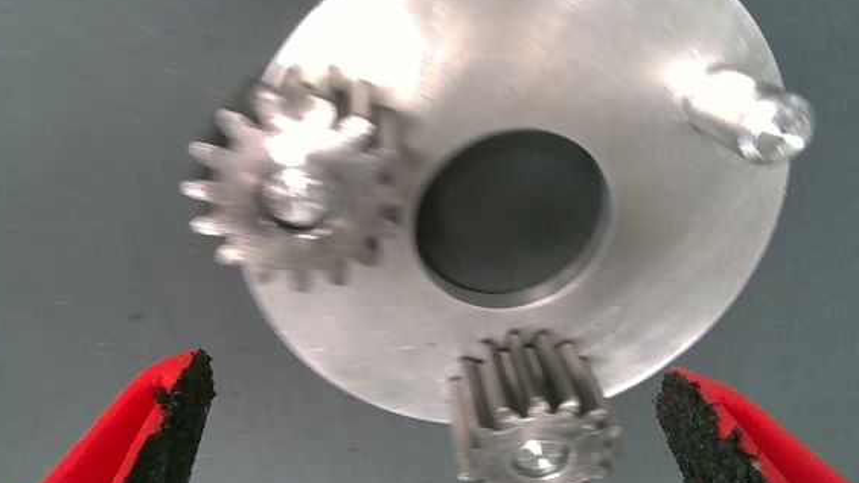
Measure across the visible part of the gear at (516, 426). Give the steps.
True size ≈ 4.0 cm
Edges: (458, 457), (597, 385)
Size in the image = √((597 - 458)² + (457 - 385)²) = 157 px
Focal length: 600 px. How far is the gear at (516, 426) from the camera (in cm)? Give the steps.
Depth = focal length × true size / size in the image = 600 × 4.0 / 157 = 15.3 cm
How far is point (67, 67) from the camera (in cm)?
13.0
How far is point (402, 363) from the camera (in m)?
0.164
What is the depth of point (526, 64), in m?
0.126
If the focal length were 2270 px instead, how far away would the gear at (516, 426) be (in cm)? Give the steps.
Depth = focal length × true size / size in the image = 2270 × 4.0 / 157 = 57.8 cm
